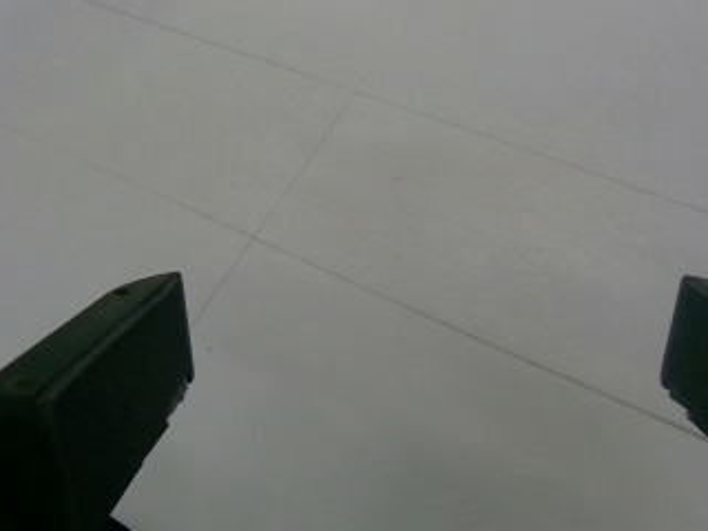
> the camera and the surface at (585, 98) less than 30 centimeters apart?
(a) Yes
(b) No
a
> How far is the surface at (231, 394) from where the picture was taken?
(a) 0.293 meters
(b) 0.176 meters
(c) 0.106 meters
b
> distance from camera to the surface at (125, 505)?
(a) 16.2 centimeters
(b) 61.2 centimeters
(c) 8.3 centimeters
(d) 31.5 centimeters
a
